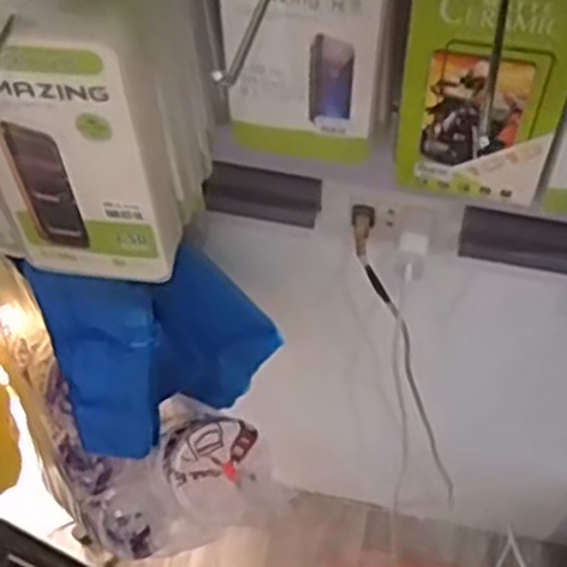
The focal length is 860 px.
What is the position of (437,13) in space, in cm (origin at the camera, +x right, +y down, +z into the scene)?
(7.6, -13.2, 43.0)

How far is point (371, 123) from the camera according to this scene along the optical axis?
532mm

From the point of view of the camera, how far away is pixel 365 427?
113.6 centimetres

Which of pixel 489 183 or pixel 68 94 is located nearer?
pixel 68 94

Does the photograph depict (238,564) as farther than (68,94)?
Yes

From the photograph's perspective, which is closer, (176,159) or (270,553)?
(176,159)

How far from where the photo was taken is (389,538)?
135.0cm

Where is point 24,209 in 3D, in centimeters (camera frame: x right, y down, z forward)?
(-14.4, -4.1, 49.2)

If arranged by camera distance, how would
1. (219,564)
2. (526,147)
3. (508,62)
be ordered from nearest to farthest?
1. (508,62)
2. (526,147)
3. (219,564)

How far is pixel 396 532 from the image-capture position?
4.460ft

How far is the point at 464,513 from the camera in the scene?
133.6 cm

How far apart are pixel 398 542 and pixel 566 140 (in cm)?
99.2

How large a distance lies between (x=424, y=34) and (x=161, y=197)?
16.4 cm

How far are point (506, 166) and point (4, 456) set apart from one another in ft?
1.93

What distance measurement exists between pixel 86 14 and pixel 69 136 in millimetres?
64

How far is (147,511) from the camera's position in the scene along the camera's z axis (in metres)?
0.79

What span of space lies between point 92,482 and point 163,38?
0.45 m

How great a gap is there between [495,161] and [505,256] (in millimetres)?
228

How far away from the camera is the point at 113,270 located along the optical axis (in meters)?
0.52

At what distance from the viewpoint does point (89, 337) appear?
2.248 feet

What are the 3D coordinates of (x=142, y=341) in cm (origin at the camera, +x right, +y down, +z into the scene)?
(-11.2, 4.6, 68.9)

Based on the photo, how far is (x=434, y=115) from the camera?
491mm

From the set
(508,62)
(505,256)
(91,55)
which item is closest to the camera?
(91,55)
